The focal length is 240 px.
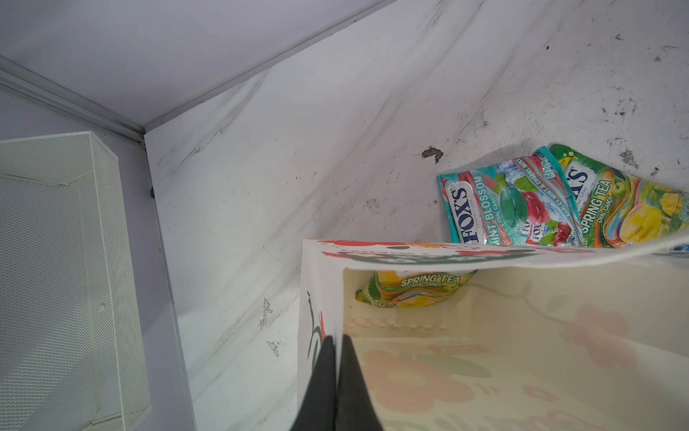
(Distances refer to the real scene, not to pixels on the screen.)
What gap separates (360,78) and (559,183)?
0.333 meters

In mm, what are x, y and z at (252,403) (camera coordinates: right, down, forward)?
(-141, 295, 402)

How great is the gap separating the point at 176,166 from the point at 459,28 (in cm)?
57.7

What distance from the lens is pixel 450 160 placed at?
38.4 centimetres

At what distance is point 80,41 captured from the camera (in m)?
0.367

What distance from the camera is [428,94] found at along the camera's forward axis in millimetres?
404

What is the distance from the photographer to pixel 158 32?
38.9 centimetres

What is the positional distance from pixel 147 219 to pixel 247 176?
223mm

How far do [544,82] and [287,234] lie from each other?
1.521 ft

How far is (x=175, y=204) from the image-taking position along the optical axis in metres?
0.485

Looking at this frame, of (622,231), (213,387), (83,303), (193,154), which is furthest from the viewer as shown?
(193,154)

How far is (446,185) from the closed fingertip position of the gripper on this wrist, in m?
0.330

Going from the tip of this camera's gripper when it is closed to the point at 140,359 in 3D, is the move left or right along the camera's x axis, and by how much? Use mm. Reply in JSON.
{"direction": "left", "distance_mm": 236}

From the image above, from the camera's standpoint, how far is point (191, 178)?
484 mm

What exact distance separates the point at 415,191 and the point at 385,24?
29.0 centimetres

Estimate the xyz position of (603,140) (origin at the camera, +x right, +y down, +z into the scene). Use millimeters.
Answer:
(376, -94, 343)

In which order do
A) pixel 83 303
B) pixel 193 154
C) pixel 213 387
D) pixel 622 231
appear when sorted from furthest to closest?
pixel 193 154 > pixel 213 387 > pixel 83 303 > pixel 622 231

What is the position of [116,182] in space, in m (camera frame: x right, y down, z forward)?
(-0.303, -0.038, 0.332)

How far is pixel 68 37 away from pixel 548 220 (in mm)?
712

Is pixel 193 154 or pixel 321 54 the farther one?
pixel 193 154

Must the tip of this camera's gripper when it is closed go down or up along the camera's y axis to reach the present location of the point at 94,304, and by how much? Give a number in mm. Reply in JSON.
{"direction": "down", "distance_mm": 71}

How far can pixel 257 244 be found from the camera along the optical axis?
43.6cm

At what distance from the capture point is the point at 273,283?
16.52 inches

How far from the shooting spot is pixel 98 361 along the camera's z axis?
13.17 inches

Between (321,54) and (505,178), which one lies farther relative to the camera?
(321,54)

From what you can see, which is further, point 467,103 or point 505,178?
point 467,103

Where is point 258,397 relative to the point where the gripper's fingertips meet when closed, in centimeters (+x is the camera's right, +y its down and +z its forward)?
(-12.9, 23.5, 30.7)
